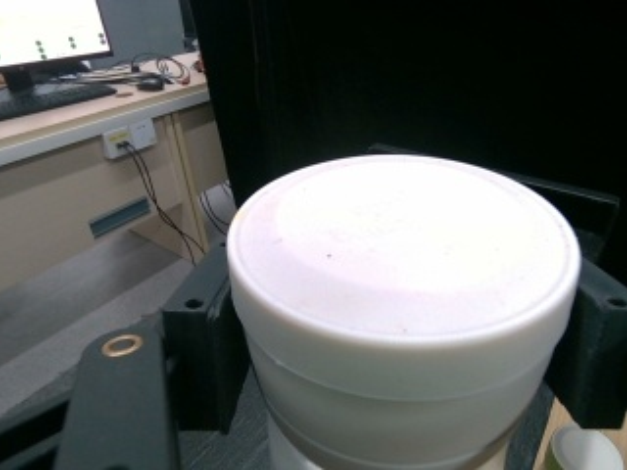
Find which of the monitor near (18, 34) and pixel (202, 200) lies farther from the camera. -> pixel (202, 200)
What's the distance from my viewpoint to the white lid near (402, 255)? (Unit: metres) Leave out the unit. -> 0.07
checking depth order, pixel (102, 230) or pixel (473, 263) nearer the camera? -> pixel (473, 263)
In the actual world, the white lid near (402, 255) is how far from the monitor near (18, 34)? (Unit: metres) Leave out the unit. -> 1.67
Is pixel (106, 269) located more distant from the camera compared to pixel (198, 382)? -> yes
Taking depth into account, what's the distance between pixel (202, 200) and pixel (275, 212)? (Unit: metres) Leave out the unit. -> 1.70
